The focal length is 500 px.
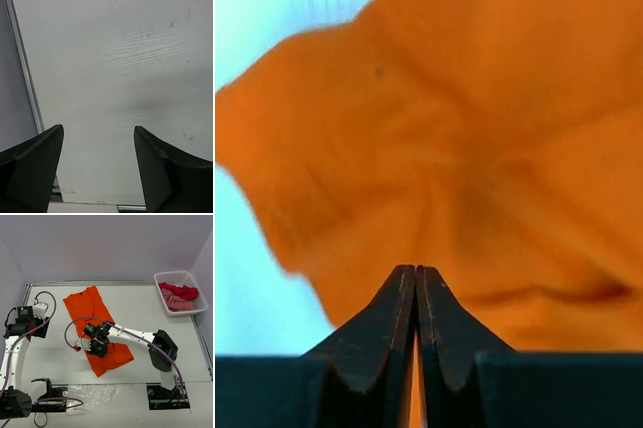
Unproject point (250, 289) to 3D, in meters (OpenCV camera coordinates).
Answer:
(-0.085, 0.036, 0.237)

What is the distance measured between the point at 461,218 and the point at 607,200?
5.7 cm

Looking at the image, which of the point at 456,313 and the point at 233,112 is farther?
the point at 233,112

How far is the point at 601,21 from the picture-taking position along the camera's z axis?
16.0cm

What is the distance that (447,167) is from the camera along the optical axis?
0.193 m

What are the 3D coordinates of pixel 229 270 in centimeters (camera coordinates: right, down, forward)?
(-9.3, 2.6, 23.1)

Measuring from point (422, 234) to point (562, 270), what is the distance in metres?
0.061

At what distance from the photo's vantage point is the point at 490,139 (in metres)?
0.185

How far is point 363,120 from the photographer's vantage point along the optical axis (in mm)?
182

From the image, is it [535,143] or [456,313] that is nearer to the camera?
[456,313]

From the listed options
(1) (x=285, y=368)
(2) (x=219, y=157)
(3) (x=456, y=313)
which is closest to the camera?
(1) (x=285, y=368)

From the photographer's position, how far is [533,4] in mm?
158

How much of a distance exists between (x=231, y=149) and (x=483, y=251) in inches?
4.28

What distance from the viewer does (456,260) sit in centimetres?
21.4

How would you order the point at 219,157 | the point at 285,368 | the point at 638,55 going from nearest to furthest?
the point at 285,368, the point at 638,55, the point at 219,157

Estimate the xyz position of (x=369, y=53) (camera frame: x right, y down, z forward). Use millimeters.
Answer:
(-20, -54, 167)

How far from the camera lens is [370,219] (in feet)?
0.676

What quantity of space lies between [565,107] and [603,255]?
6.7 centimetres

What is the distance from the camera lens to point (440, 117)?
7.11 inches

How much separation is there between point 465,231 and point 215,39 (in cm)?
11.8

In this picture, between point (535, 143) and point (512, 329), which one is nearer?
point (535, 143)

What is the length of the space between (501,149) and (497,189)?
1.6 cm

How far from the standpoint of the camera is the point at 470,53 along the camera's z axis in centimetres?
16.7
